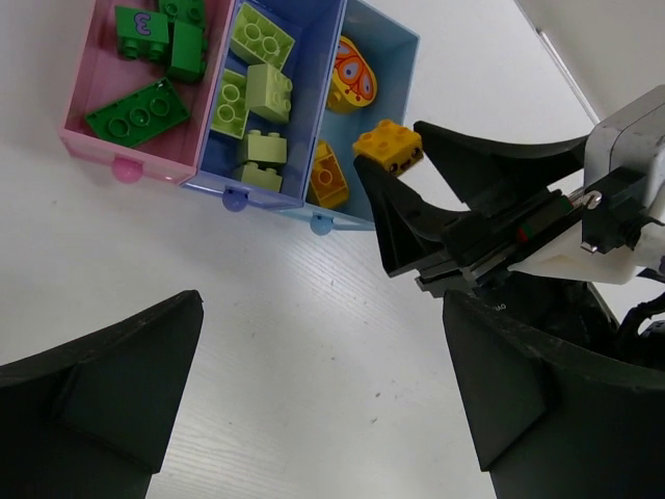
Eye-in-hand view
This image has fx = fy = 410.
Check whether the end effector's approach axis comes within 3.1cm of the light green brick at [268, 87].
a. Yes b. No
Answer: b
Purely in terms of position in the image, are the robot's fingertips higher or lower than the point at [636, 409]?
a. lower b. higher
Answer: b
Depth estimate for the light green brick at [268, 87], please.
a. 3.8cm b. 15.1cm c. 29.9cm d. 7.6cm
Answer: c
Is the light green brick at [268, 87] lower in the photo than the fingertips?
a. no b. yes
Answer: a
